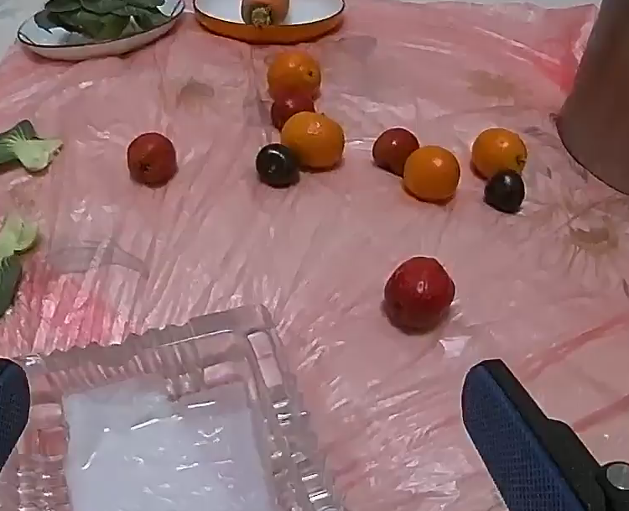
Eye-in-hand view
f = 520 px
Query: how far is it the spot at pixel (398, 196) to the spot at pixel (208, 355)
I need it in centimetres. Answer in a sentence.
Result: The vector from the spot at pixel (398, 196) to the spot at pixel (208, 355) has a length of 16.7 cm.
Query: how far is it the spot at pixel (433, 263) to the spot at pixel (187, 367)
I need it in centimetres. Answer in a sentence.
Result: The vector from the spot at pixel (433, 263) to the spot at pixel (187, 367) has a length of 13.0 cm.
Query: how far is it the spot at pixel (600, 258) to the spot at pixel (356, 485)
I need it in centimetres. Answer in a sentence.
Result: The vector from the spot at pixel (600, 258) to the spot at pixel (356, 485) has a length of 21.8 cm.
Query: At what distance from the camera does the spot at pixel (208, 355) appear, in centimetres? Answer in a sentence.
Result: From the lens, the spot at pixel (208, 355) is about 22.9 cm away.
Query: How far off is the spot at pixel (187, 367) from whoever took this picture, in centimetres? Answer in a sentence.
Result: From the viewpoint of this photo, the spot at pixel (187, 367) is 22.8 cm away.
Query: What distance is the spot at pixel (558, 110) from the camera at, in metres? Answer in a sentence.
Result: The estimated depth of the spot at pixel (558, 110) from the camera is 0.458 m.
